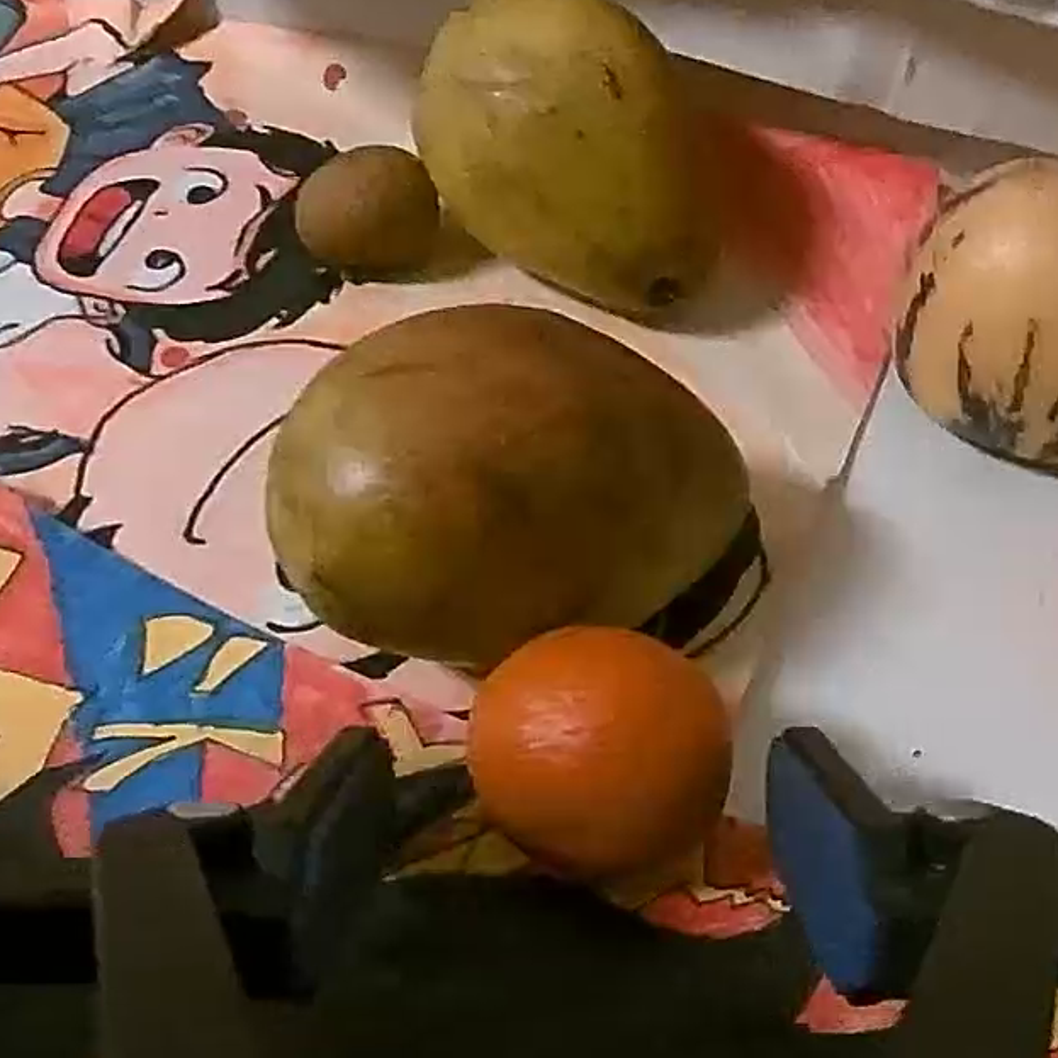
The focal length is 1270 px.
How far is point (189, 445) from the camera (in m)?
0.224
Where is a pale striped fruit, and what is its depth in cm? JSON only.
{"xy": [1038, 311], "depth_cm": 20.3}
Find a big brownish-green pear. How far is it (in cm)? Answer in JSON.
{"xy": [508, 481], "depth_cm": 16.0}
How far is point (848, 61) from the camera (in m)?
0.246
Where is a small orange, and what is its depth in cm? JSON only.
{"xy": [602, 744], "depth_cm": 15.0}
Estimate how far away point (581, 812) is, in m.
0.148
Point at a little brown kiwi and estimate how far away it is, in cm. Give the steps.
Location: (367, 209)
Endpoints: (294, 211), (440, 211)
Apparent span = 440 - 294 = 146 px
Physical span ≈ 3.1 cm
Distance from the camera = focal length · physical span / apparent span = 1270 · 3.1 / 146 = 27.0 cm
